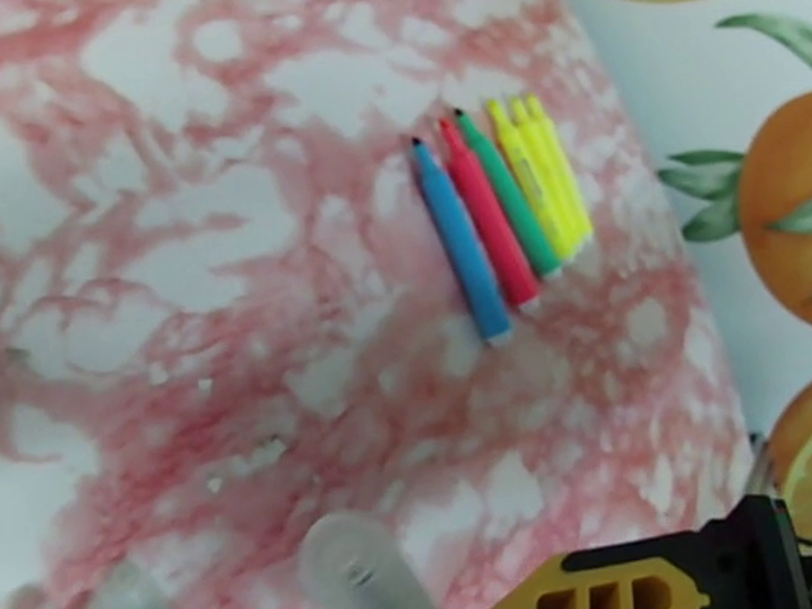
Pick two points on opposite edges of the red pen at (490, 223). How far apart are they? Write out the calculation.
Physical size ≈ 12.2 cm
Edge pixels: (441, 119), (529, 305)
Apparent size = √((529 − 441)² + (305 − 119)²) = 206 px
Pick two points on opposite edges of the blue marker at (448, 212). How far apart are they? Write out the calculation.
Physical size ≈ 12.0 cm
Edge pixels: (419, 140), (502, 342)
Apparent size = √((502 − 419)² + (342 − 140)²) = 218 px
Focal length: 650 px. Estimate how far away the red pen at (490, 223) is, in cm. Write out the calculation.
Depth = focal length × physical size ÷ apparent size = 650 × 12.2 ÷ 206 = 38.5 cm
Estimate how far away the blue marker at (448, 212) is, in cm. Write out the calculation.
Depth = focal length × physical size ÷ apparent size = 650 × 12.0 ÷ 218 = 35.8 cm
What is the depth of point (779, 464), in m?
0.665
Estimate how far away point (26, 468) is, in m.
0.188
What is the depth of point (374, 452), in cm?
28.2
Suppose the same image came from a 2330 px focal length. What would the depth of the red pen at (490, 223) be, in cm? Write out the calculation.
Depth = focal length × physical size ÷ apparent size = 2330 × 12.2 ÷ 206 = 138.0 cm
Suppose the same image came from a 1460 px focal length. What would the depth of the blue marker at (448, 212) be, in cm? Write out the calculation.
Depth = focal length × physical size ÷ apparent size = 1460 × 12.0 ÷ 218 = 80.4 cm
